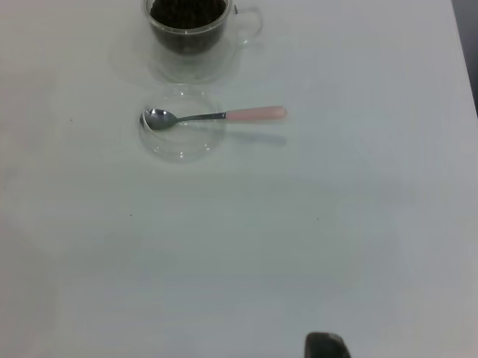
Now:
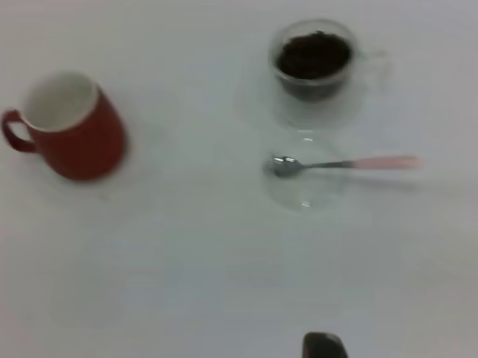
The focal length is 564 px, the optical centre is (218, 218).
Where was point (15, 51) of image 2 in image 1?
out of view
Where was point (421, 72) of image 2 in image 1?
[292, 30]
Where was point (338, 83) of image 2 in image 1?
[214, 35]
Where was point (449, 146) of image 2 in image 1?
[317, 101]
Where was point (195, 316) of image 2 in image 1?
[65, 269]
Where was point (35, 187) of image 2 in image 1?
out of view
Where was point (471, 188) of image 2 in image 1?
[335, 140]
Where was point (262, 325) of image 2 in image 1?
[136, 276]
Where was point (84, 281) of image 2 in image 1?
out of view
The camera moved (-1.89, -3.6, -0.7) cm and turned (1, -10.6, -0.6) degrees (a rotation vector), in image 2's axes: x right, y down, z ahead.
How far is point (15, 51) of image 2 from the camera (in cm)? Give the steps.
Match in image 1: out of view, so can't triangulate
Estimated depth ~ 70.2 cm
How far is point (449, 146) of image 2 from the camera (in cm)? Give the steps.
Match in image 1: (317, 101)
Lens distortion: small
Corrected for the turn = (317, 101) rotated by (-1, 10.6, 0.6) degrees = (430, 107)
Disparity in y = 107 - 146 = -39 px
Pixels from centre = 107 - 218 = -111 px
Depth = (focal length * move down - pixels from centre * move ahead) / disparity = (564 * (-3.6) - (-111) * (-0.7)) / (-39) = (-2030.4 - 77.7) / (-39) = -2108.1 / (-39) = 54.1 cm
